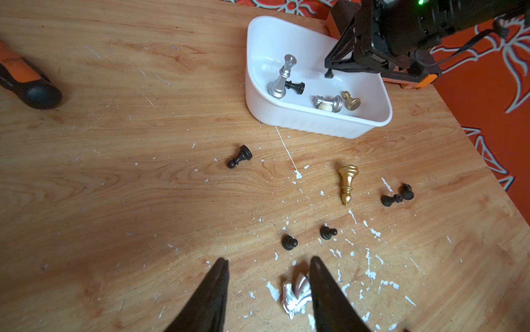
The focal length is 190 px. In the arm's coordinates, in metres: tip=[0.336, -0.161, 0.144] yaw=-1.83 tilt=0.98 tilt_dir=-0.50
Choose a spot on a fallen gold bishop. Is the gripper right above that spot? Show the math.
Fallen gold bishop: pixel (347, 184)
Spot straight below the gripper: (230, 264)
Gap right in the image ≈ 0.166 m
Gap up in the image ≈ 0.099 m
Image right, in the arm's axes = (cos(yaw), sin(yaw)) = (cos(-1.83), sin(-1.83)) = (-0.256, -0.967)
Image up, in the arm's axes = (-sin(yaw), cos(yaw)) = (0.967, -0.256)
Move = gap right × image right + gap up × image up = 0.166 × (-0.256, -0.967) + 0.099 × (0.967, -0.256) = (0.053, -0.186) m
New position = tip + move = (0.336, -0.161) + (0.053, -0.186) = (0.389, -0.347) m
Distance to move = √(0.053² + (-0.186)²) = 0.193 m
Lined up (within 0.02 m)? 0.193 ≥ 0.02, so no
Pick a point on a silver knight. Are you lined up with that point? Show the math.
Silver knight: pixel (293, 302)
Spot straight below the gripper: (230, 264)
Gap right in the image ≈ 0.068 m
Gap up in the image ≈ -0.035 m
Image right, in the arm's axes = (cos(yaw), sin(yaw)) = (cos(-1.83), sin(-1.83)) = (-0.256, -0.967)
Image up, in the arm's axes = (-sin(yaw), cos(yaw)) = (0.967, -0.256)
Move = gap right × image right + gap up × image up = 0.068 × (-0.256, -0.967) + (-0.035) × (0.967, -0.256) = (-0.051, -0.057) m
New position = tip + move = (0.336, -0.161) + (-0.051, -0.057) = (0.285, -0.218) m
Distance to move = √((-0.051)² + (-0.057)²) = 0.076 m
Lined up (within 0.02 m)? 0.076 ≥ 0.02, so no
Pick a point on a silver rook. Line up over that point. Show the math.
Silver rook: pixel (328, 101)
Spot straight below the gripper: (230, 264)
Gap right in the image ≈ 0.150 m
Gap up in the image ≈ 0.238 m
Image right, in the arm's axes = (cos(yaw), sin(yaw)) = (cos(-1.83), sin(-1.83)) = (-0.256, -0.967)
Image up, in the arm's axes = (-sin(yaw), cos(yaw)) = (0.967, -0.256)
Move = gap right × image right + gap up × image up = 0.150 × (-0.256, -0.967) + 0.238 × (0.967, -0.256) = (0.192, -0.206) m
New position = tip + move = (0.336, -0.161) + (0.192, -0.206) = (0.528, -0.367) m
Distance to move = √(0.192² + (-0.206)²) = 0.282 m
Lined up to begin with (within 0.02 m)? 0.282 ≥ 0.02, so no
